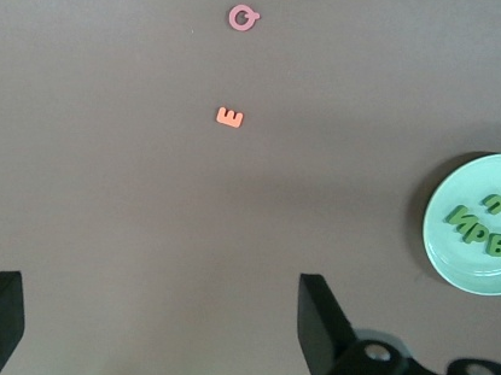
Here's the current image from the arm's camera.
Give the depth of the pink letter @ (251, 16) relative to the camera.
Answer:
Approx. 59.8 centimeters.
